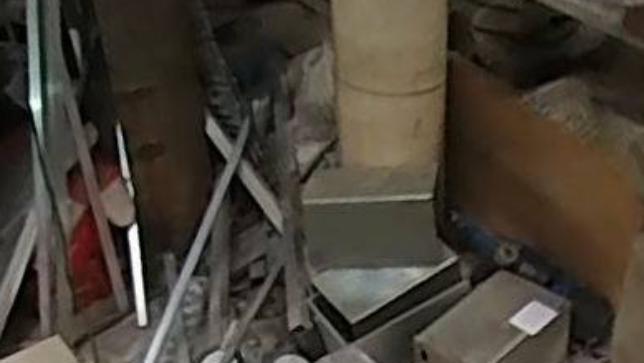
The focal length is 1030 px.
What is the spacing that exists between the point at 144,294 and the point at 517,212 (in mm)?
700

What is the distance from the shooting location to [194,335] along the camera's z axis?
181.5 centimetres

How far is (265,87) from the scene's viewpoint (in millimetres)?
2039

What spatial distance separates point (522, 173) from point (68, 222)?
0.825 m

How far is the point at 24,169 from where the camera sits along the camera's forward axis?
2.027 m

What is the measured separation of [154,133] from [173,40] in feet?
0.552

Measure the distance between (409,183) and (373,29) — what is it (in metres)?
0.266

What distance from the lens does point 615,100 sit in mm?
1880

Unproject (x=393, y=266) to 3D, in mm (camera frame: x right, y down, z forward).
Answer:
(123, 146, 1784)

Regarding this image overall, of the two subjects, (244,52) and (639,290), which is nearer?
(639,290)

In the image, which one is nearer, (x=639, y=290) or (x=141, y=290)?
(x=639, y=290)

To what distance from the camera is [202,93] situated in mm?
1912

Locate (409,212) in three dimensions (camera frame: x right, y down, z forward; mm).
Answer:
(153, 55, 1810)

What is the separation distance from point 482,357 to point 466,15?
1.068 metres

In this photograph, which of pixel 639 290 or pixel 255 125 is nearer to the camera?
pixel 639 290

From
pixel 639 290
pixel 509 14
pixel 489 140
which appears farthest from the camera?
pixel 509 14

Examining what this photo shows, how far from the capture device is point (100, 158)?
1884 mm

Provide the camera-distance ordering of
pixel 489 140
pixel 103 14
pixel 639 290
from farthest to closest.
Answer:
pixel 489 140 → pixel 103 14 → pixel 639 290

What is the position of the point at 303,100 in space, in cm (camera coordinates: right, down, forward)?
(-3.7, -16.4, 208.7)

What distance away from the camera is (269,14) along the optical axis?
94.44 inches

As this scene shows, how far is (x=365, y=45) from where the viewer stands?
1.713 meters

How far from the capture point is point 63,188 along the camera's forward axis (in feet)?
6.148

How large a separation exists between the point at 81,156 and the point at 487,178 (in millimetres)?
729
